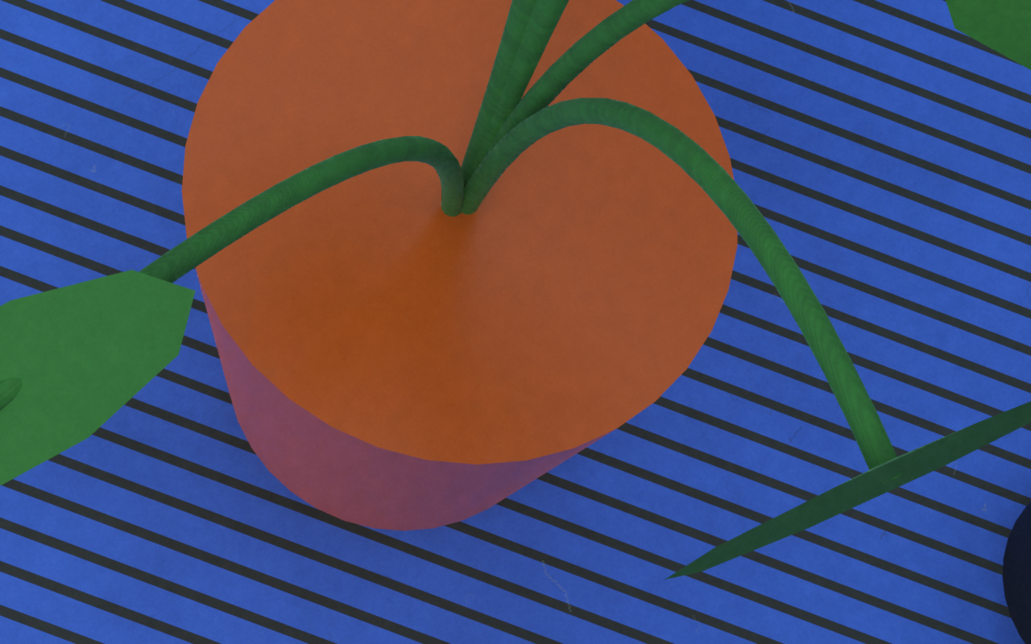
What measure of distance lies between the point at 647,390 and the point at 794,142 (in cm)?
13.7

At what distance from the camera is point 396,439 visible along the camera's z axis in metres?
0.516

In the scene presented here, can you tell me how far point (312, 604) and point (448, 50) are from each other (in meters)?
0.119

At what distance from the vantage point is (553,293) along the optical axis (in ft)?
1.739

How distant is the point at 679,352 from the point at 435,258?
1.79 inches

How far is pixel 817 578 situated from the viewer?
0.615m

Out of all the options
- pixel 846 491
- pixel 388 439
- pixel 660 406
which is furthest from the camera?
pixel 660 406

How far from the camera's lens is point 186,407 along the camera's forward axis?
0.605 m

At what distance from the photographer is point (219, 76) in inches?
21.01

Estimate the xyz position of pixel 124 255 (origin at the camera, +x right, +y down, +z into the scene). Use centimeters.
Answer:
(-7.9, -1.3, 61.4)

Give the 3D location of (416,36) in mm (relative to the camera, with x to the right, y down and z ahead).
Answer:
(-18, -51, 543)

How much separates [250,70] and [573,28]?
59mm

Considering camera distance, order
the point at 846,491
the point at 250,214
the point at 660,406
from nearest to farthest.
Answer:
the point at 846,491, the point at 250,214, the point at 660,406

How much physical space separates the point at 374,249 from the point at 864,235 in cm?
15.3

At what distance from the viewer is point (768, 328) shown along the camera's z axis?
0.632 metres

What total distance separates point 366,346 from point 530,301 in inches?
1.19

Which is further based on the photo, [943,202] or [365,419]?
[943,202]

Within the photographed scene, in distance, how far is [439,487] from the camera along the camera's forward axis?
1.786 feet

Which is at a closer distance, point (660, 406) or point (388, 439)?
point (388, 439)

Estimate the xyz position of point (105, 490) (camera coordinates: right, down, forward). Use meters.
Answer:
(-0.080, 0.033, 0.596)

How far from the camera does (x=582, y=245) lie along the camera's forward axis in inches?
21.03

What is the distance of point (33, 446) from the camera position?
0.411m

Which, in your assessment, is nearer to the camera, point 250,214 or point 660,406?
point 250,214
